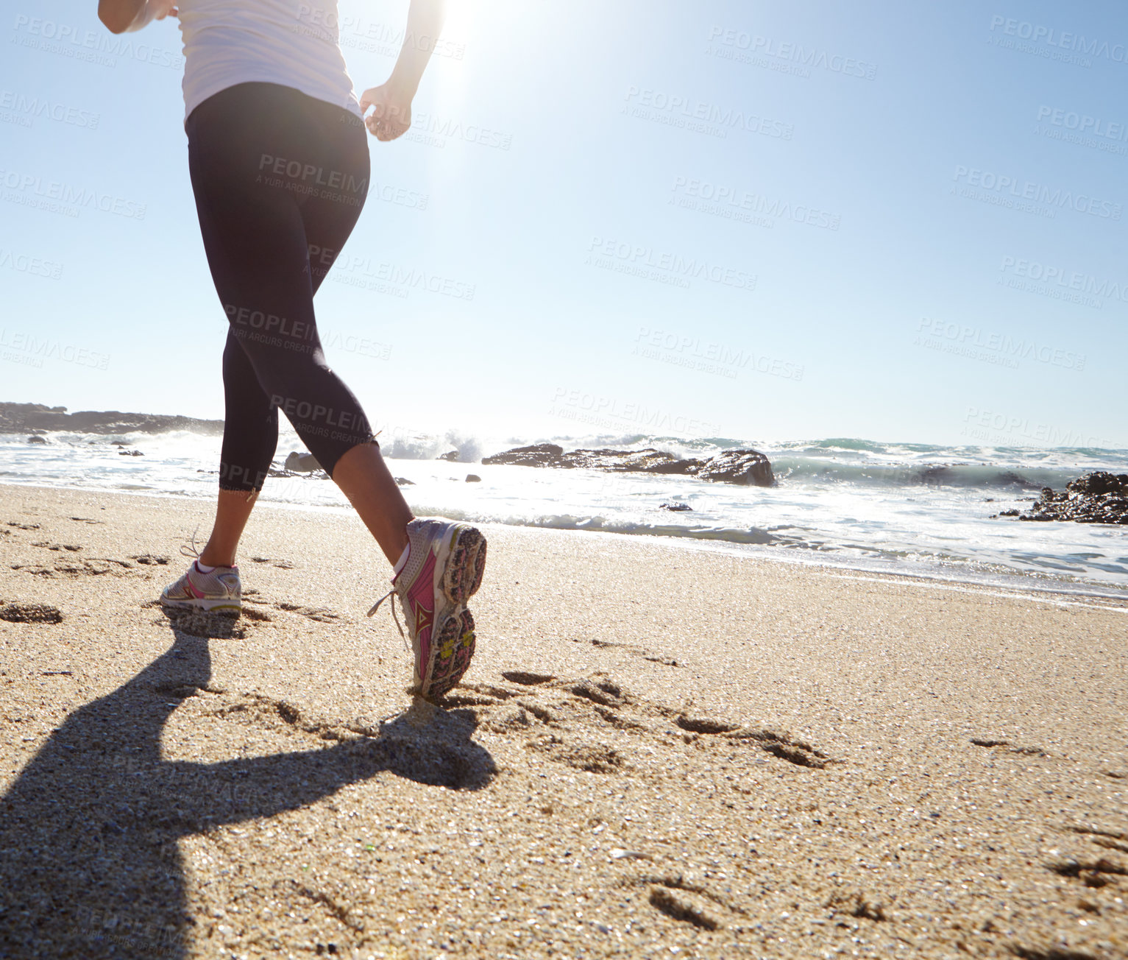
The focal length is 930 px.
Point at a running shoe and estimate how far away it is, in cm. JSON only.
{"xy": [438, 600], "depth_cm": 135.7}
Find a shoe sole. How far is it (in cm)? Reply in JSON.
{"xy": [449, 654], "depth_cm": 136.6}
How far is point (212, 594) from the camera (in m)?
1.771
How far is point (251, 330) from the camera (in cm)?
139.6
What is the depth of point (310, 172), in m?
1.503
